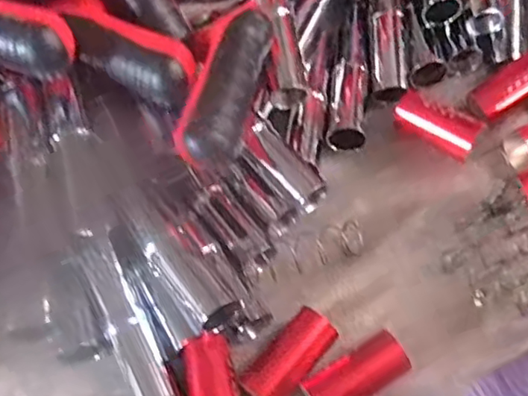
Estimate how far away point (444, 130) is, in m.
0.395
